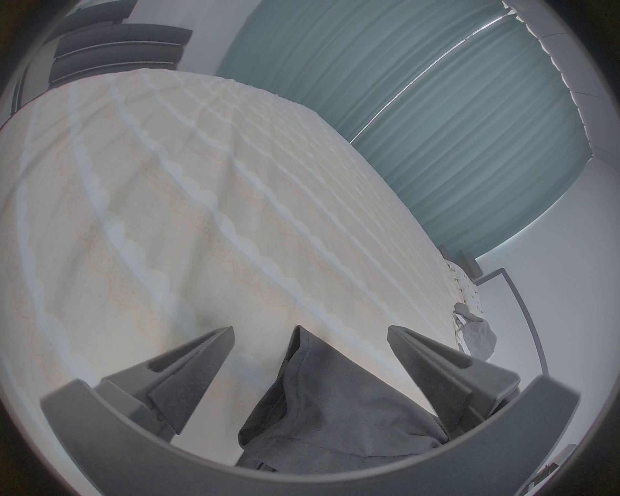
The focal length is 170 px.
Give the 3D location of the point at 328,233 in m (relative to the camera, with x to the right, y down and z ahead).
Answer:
(0.028, -0.021, 0.238)

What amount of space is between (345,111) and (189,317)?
5.159ft

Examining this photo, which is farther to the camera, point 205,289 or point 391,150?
point 391,150

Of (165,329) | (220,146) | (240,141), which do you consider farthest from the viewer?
(240,141)

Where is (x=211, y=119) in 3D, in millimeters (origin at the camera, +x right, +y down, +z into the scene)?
(-155, -204, 202)

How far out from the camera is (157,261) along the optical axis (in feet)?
0.29

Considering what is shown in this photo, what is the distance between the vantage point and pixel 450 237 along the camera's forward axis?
1358mm

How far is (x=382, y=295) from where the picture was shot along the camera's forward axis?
246 millimetres

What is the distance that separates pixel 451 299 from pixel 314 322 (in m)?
0.86

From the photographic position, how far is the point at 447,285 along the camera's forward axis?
725 millimetres

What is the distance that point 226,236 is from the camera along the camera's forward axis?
135 mm

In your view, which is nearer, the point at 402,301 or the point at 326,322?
the point at 326,322

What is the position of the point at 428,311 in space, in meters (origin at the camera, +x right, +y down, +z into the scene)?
(0.298, 0.160, 0.352)

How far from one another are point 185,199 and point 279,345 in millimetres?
145

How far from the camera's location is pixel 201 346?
0.06m

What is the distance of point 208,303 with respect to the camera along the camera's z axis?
0.10 metres

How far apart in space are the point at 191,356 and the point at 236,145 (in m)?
0.25

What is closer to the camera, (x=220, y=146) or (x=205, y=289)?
(x=205, y=289)

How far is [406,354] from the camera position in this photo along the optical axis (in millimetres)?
70

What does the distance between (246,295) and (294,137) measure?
399 mm

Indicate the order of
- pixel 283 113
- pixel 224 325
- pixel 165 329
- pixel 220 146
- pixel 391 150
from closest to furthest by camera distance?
pixel 165 329 < pixel 224 325 < pixel 220 146 < pixel 283 113 < pixel 391 150

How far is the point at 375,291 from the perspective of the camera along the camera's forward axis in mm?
239

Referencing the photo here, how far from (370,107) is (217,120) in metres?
1.36
